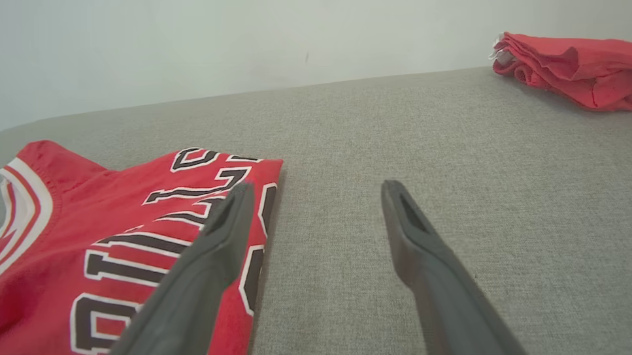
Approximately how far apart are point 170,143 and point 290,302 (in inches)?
9.44

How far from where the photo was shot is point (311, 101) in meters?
0.390

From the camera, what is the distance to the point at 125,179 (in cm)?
24.6

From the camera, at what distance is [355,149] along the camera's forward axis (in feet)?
0.915

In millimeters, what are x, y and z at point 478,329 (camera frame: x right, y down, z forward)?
(31, 29, 59)

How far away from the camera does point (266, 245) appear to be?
0.693 feet

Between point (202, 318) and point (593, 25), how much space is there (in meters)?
0.727

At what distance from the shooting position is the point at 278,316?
175 mm

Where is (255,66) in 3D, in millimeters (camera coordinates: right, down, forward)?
(-118, -217, 632)

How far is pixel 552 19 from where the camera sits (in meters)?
0.521

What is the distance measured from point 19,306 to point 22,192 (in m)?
0.116

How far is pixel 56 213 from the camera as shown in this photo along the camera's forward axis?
0.220 metres

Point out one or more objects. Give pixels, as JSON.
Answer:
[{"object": "jersey", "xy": [74, 236]}]

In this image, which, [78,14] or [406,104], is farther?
[78,14]

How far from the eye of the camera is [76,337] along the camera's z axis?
14.6cm

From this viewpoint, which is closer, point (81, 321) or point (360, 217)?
point (81, 321)

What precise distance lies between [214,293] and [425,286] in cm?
5.1

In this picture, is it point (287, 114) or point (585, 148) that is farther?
point (287, 114)
